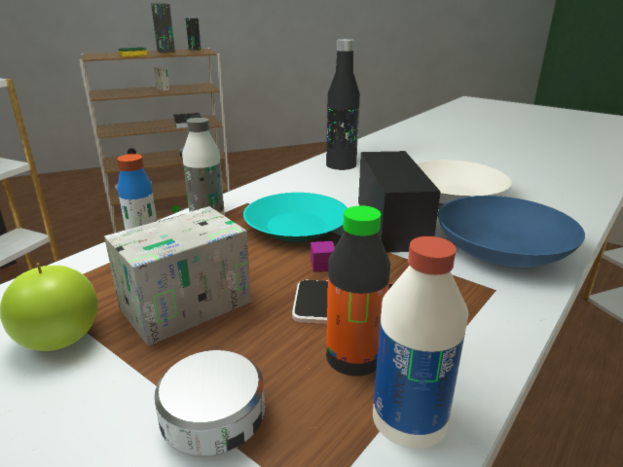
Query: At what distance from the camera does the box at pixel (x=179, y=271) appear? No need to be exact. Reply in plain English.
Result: The depth is 462 millimetres.
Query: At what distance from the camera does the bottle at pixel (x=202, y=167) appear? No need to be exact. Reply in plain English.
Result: The depth is 672 millimetres.
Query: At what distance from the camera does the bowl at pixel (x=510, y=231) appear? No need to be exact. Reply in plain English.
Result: The depth is 687 millimetres.
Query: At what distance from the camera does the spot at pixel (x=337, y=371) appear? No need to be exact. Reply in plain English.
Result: The depth is 442 millimetres.
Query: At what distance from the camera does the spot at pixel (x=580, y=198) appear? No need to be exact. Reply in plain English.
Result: The depth is 809 millimetres.
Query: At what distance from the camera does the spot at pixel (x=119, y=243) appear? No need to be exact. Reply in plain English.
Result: The depth is 468 millimetres.
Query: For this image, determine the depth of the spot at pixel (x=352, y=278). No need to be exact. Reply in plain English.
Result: 391 millimetres from the camera.
